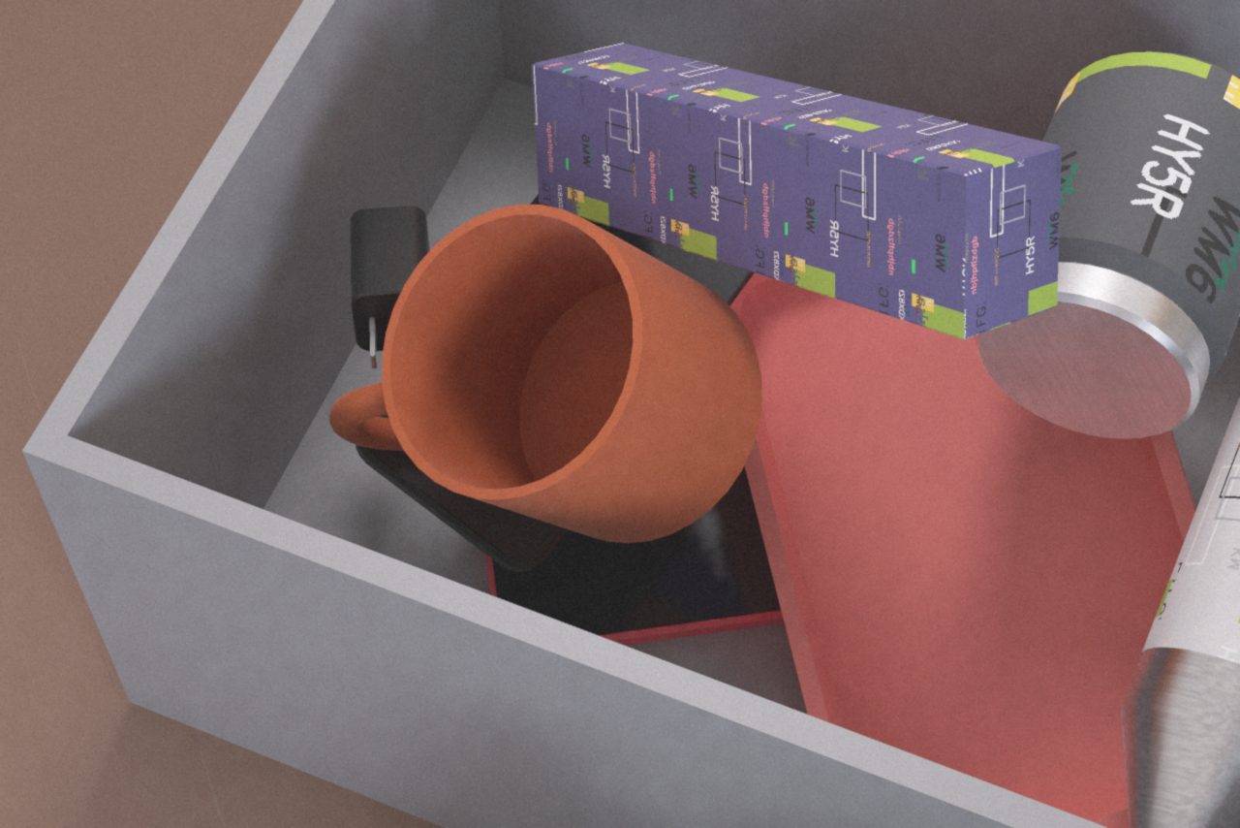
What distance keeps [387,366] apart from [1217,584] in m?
0.25

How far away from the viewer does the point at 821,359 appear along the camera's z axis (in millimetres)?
853

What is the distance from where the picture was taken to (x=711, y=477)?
74.2 centimetres

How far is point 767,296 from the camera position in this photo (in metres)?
0.86

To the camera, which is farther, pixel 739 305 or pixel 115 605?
pixel 739 305

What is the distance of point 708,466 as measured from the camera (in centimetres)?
73.7

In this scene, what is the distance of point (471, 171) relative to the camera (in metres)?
0.95

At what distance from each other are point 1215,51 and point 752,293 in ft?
0.58

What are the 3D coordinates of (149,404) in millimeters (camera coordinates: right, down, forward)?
(-142, -3, 748)

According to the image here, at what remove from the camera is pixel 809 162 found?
702 mm

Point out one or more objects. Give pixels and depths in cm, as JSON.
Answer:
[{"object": "mug", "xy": [552, 371], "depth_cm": 78.7}, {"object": "charger", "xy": [383, 267], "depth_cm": 78.4}]

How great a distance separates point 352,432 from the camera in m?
0.76

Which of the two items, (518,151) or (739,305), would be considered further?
(518,151)

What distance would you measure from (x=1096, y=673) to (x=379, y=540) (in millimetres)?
251

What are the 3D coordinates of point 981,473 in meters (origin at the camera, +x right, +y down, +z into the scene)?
(0.120, 0.020, 0.825)

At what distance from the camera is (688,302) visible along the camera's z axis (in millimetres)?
725

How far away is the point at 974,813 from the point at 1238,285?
194 mm

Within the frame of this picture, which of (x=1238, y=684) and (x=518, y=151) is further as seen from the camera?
(x=518, y=151)
